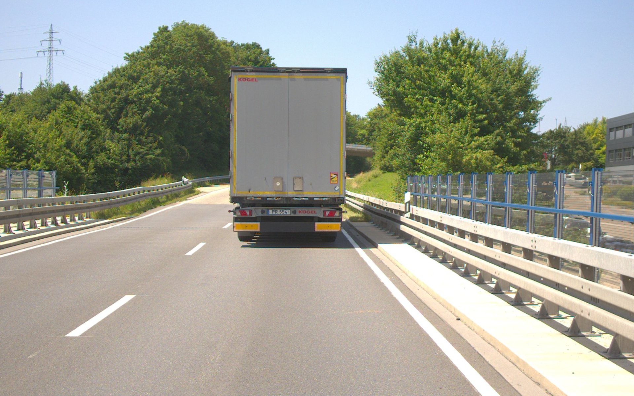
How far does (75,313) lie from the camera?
12741 millimetres

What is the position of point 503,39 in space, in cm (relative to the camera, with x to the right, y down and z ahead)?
(970, -788, 5813)

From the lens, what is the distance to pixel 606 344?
32.3 ft

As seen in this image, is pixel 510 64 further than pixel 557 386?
Yes

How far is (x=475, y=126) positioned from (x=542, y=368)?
147 feet

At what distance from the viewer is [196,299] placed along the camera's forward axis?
1435 cm

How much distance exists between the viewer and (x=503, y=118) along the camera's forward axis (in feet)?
180

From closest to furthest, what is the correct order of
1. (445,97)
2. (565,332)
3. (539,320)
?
(565,332), (539,320), (445,97)

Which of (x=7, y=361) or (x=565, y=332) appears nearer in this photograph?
(x=7, y=361)

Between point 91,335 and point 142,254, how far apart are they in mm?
11389

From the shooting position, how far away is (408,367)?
920cm

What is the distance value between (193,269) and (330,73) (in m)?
6.98

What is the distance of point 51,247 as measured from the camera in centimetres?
2424

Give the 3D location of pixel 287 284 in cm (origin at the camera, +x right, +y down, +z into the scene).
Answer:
(-39, 130, 1634)

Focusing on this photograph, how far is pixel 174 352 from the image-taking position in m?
9.85

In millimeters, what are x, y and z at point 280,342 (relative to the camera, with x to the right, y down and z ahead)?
(-317, 1361, 10453)

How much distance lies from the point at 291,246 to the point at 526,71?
33427 millimetres

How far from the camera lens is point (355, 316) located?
496 inches

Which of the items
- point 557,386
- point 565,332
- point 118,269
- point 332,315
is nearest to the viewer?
point 557,386

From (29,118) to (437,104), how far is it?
115 ft

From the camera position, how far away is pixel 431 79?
189ft

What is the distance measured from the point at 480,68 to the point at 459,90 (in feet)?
4.86

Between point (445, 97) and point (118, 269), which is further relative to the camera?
point (445, 97)
